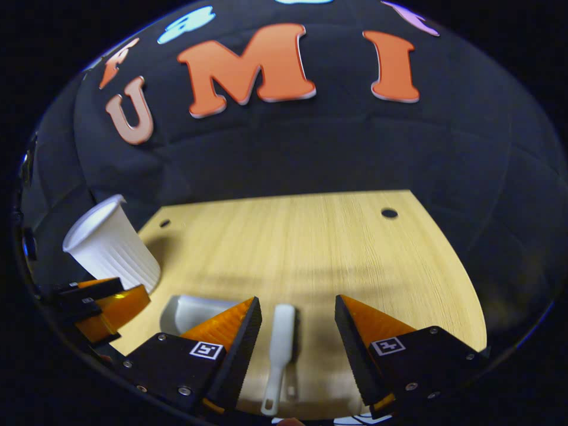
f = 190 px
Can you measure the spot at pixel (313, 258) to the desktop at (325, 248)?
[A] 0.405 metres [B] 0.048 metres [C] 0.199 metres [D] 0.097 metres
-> B
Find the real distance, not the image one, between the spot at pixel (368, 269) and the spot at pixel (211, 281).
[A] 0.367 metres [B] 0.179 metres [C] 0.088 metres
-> A
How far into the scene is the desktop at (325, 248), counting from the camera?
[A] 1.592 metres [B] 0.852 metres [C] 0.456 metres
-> C
